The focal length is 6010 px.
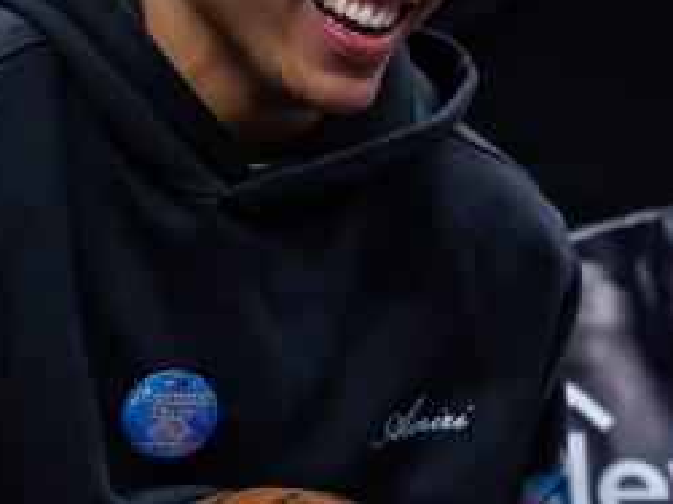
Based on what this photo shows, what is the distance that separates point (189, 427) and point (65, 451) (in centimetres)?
19

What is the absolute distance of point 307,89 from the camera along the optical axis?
632cm

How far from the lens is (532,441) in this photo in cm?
687

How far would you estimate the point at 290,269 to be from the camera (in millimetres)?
6442

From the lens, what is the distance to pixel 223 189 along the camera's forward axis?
6371 mm

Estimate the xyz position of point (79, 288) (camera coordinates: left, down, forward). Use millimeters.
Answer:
(268, 38, 6242)

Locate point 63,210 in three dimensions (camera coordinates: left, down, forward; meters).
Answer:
(0.28, -0.04, 6.20)

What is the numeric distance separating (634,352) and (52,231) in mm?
1694

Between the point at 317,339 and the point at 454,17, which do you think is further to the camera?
the point at 454,17

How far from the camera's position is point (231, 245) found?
251 inches

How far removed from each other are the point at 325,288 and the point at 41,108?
0.40 meters

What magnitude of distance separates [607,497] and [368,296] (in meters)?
1.02

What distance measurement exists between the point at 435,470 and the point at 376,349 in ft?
0.49

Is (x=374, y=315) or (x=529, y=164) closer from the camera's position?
(x=374, y=315)

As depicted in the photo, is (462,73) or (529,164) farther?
(529,164)

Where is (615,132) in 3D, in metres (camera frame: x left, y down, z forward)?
(-0.41, -0.17, 8.79)

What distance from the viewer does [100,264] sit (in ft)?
20.5

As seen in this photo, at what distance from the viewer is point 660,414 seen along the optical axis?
7631mm

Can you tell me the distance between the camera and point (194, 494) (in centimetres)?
629

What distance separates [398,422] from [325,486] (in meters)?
0.13

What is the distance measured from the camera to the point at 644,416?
7.62m
